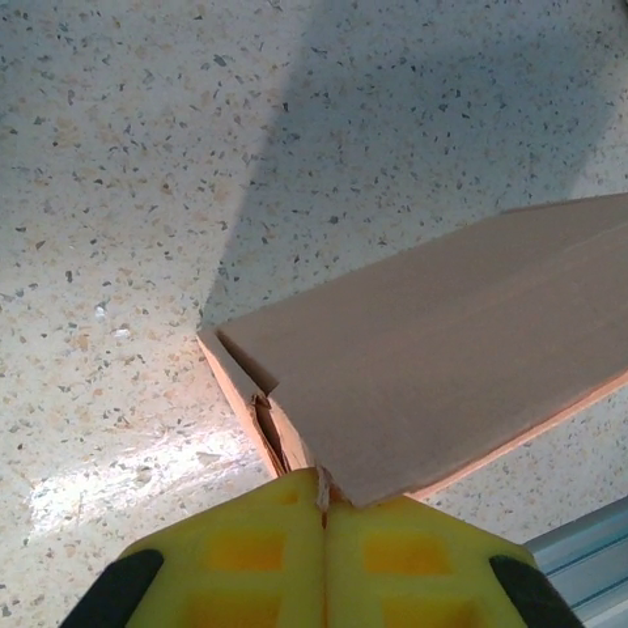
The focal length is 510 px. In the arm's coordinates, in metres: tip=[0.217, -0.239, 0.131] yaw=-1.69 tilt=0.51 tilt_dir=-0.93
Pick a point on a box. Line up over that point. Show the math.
Box: at (395, 376)
Going straight down, the gripper lands at: (218, 368)
Error right in the image ≈ 0.017 m
Error up in the image ≈ 0.021 m
Image right, in the arm's axes = (cos(yaw), sin(yaw)) = (cos(-1.69), sin(-1.69)) = (-0.119, -0.993)
Image up, in the arm's axes = (-sin(yaw), cos(yaw)) = (0.993, -0.119)
Move = error right × image right + error up × image up = 0.017 × (-0.119, -0.993) + 0.021 × (0.993, -0.119) = (0.019, -0.019) m
New position = tip + move = (0.217, -0.239) + (0.019, -0.019) = (0.236, -0.258) m
Distance to move = √(0.019² + (-0.019)²) = 0.027 m
Already lined up (within 0.02 m)? 0.027 ≥ 0.02, so no
